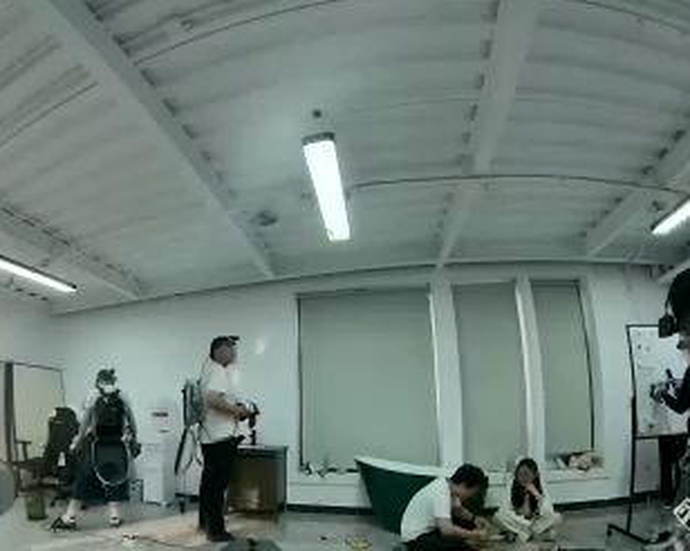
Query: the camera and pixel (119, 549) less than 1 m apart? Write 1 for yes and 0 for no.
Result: 0
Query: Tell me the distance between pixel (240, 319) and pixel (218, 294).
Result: Straight line: 0.52 m.
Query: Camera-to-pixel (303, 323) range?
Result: 4.41 m.
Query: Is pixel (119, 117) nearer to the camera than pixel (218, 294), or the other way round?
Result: Should be pixel (119, 117).
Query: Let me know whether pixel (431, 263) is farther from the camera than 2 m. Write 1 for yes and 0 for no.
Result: 1
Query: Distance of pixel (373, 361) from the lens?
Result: 4.20 m.
